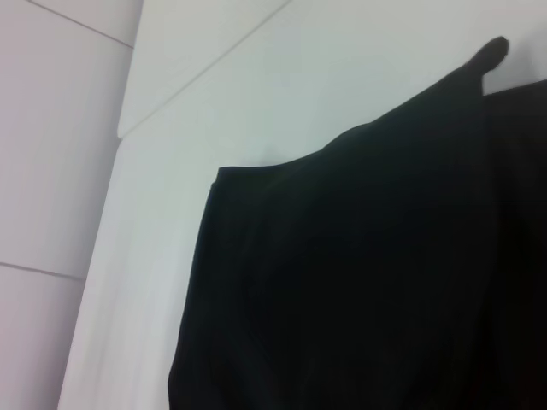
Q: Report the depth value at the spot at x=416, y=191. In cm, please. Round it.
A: about 26 centimeters
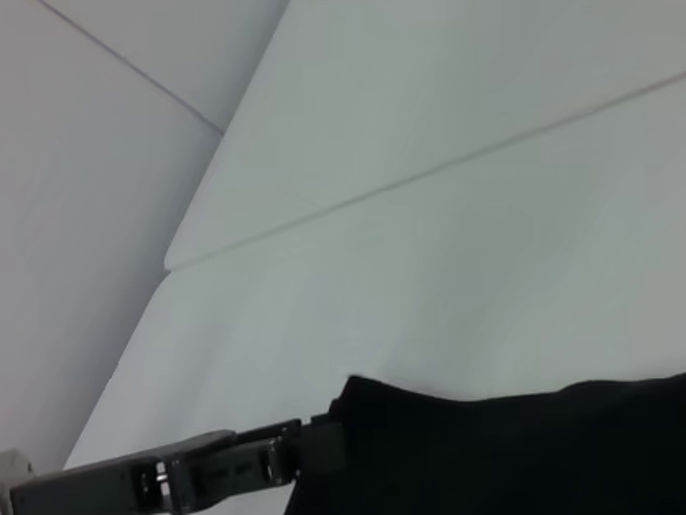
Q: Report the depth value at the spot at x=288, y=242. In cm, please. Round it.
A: about 73 centimeters
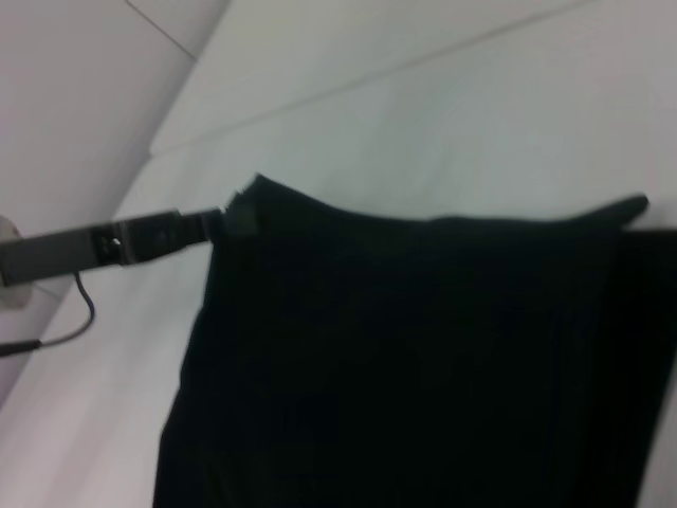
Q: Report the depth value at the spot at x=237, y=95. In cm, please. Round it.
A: about 73 centimeters
